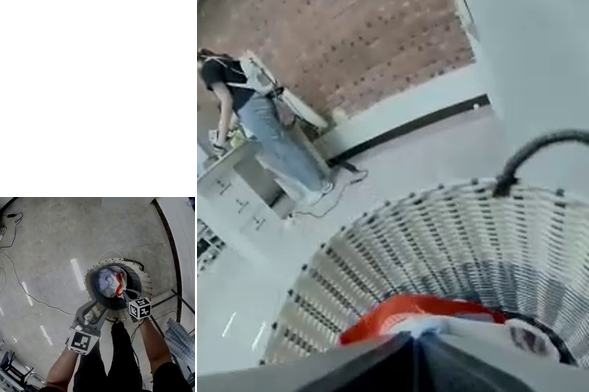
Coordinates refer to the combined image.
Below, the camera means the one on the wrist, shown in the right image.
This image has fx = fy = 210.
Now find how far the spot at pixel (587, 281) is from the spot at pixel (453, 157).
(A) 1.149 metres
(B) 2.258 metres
(A)
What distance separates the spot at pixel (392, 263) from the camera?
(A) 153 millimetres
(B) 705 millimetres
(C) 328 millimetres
(C)
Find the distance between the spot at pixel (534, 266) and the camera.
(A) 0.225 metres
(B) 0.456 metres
(A)
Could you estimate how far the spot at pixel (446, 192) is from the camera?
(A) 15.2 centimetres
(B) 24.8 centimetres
(B)
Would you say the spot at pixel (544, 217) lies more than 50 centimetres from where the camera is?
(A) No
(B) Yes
(A)
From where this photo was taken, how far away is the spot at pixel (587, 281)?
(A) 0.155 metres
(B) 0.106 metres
(A)
